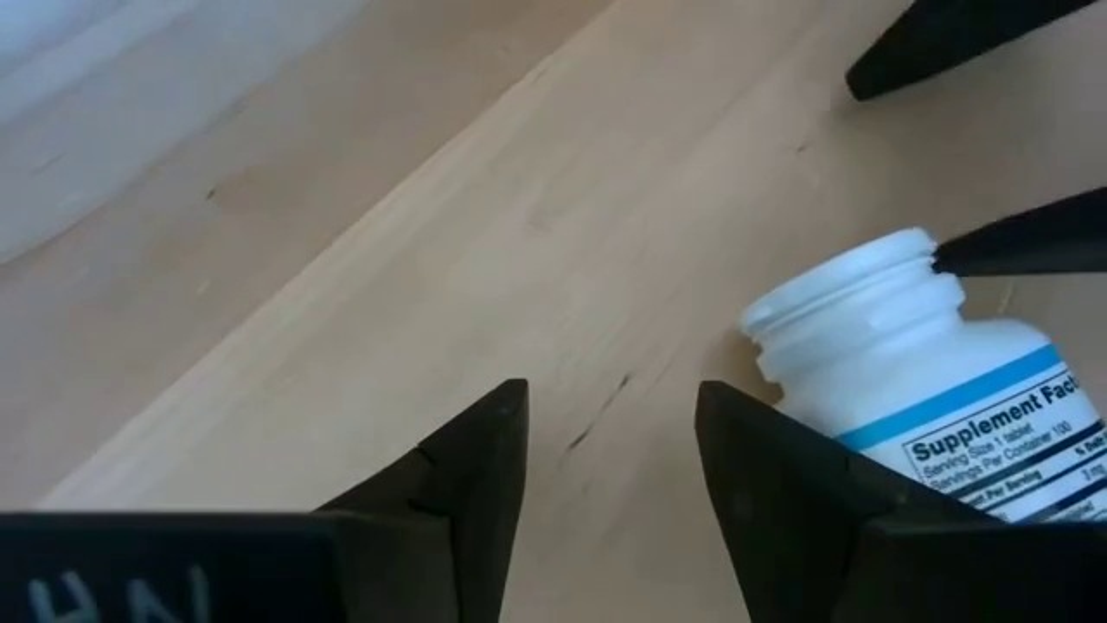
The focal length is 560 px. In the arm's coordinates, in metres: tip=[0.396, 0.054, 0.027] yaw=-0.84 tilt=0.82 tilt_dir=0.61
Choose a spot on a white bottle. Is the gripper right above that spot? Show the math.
White bottle: at (947, 395)
Spot straight below the gripper: (594, 435)
Error right in the image ≈ 0.052 m
Error up in the image ≈ -0.002 m
Image right, in the arm's axes = (cos(yaw), sin(yaw)) = (cos(-0.84), sin(-0.84)) = (0.667, -0.745)
Image up, in the arm's axes = (-sin(yaw), cos(yaw)) = (0.745, 0.667)
Move = error right × image right + error up × image up = 0.052 × (0.667, -0.745) + (-0.002) × (0.745, 0.667) = (0.033, -0.040) m
Target = tip + move = (0.396, 0.054) + (0.033, -0.040) = (0.429, 0.014) m
Length of the move = √(0.033² + (-0.040)²) = 0.052 m
Lined up (within 0.02 m)? 0.052 ≥ 0.02, so no
